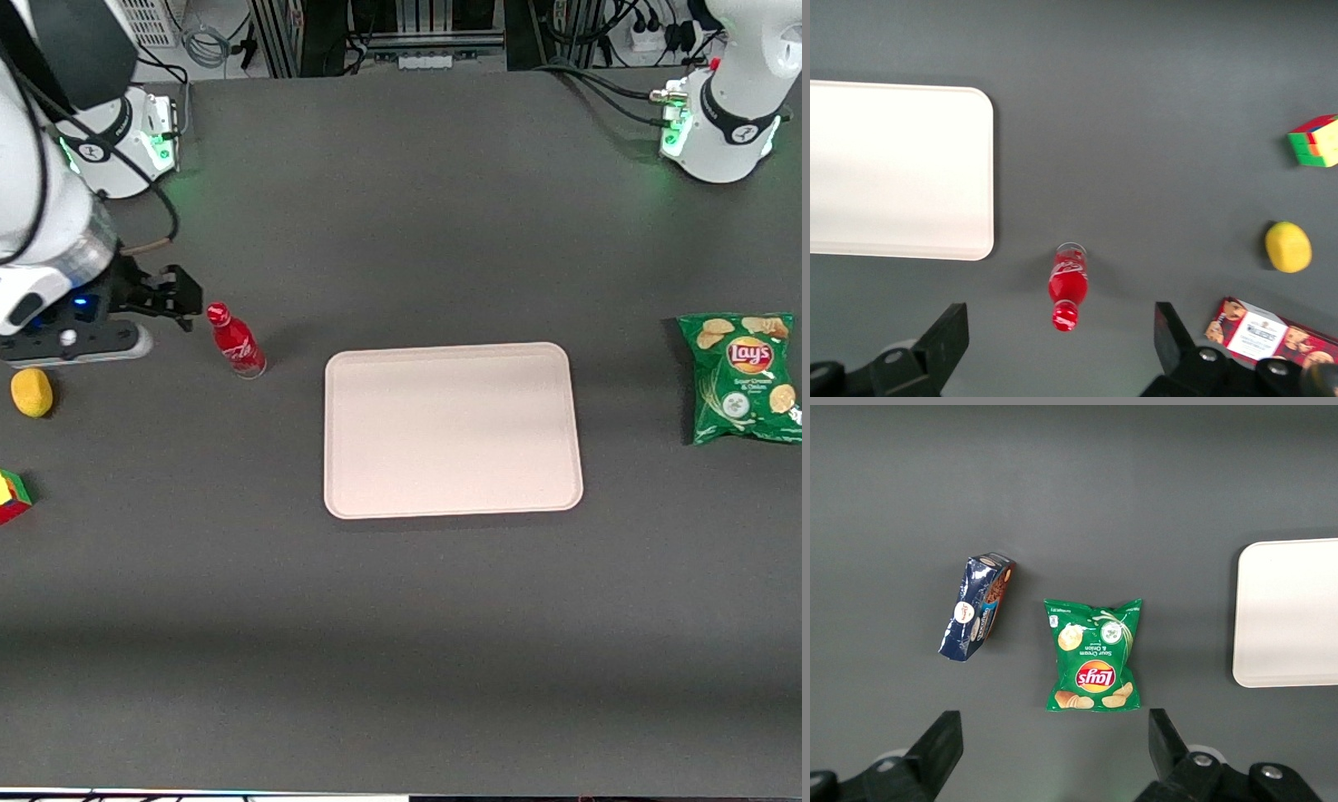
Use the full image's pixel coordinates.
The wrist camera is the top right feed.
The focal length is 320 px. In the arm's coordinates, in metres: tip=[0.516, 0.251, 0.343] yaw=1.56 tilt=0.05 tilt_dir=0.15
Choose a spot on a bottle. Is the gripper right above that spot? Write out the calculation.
Bottle: at (1067, 287)
Going straight down, the gripper lands at: (1070, 193)
Error right in the picture ≈ -0.005 m
Error up in the picture ≈ -0.095 m
Picture right, in the arm's axes = (cos(yaw), sin(yaw)) = (cos(1.56), sin(1.56)) = (0.011, 1.000)
Picture up, in the arm's axes = (-sin(yaw), cos(yaw)) = (-1.000, 0.011)
Move = error right × picture right + error up × picture up = -0.005 × (0.011, 1.000) + (-0.095) × (-1.000, 0.011) = (0.095, -0.006) m
Target = tip + move = (0.516, 0.251) + (0.095, -0.006) = (0.611, 0.245) m
Distance to move = √(0.095² + (-0.006)²) = 0.095 m
Lined up (within 0.02 m)? 0.095 ≥ 0.02, so no
